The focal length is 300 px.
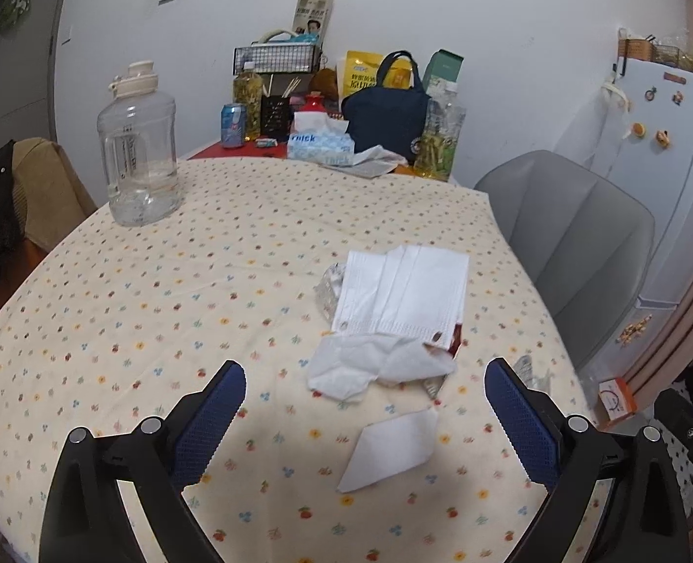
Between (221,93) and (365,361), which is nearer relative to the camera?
(365,361)

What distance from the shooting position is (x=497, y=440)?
18.0 cm

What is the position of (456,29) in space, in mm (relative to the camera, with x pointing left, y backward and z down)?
(-356, -699, -849)

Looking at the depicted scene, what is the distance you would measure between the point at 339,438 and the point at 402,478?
4.9 cm

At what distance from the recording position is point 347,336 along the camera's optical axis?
0.196m

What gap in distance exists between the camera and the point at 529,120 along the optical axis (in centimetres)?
86.4

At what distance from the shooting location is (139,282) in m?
0.264

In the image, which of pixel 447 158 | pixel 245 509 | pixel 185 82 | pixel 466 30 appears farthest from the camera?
pixel 185 82

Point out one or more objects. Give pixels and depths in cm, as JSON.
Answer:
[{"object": "crumpled tissue", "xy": [374, 366], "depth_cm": 18.6}, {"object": "flowered tablecloth", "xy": [168, 317], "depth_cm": 23.7}, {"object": "navy bag", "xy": [388, 116], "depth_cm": 62.7}, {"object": "folded white paper", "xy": [393, 447], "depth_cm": 16.1}, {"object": "white face mask", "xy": [403, 293], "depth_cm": 22.9}, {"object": "tissue box", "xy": [320, 146], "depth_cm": 56.9}]

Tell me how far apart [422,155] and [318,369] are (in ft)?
1.910

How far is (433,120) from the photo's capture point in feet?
1.847

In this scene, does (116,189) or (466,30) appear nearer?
(116,189)

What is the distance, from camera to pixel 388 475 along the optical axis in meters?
0.152

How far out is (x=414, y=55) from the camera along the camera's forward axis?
2.561 ft

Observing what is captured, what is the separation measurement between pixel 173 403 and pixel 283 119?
0.834 meters

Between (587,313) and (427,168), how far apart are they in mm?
468

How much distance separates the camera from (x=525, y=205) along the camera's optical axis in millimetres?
620

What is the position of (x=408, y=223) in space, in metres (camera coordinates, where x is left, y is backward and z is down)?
(-0.090, -0.434, -0.086)
